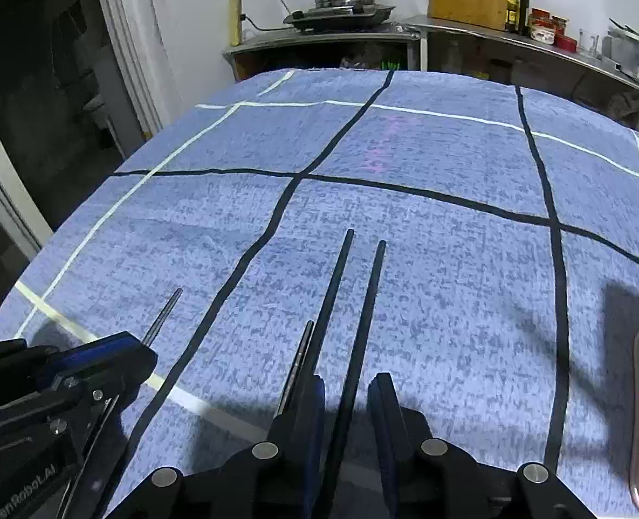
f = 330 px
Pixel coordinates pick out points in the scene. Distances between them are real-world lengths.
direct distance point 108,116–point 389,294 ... 241 cm
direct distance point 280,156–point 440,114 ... 16 cm
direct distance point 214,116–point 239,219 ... 23 cm
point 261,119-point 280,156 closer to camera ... point 280,156
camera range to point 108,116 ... 176 cm
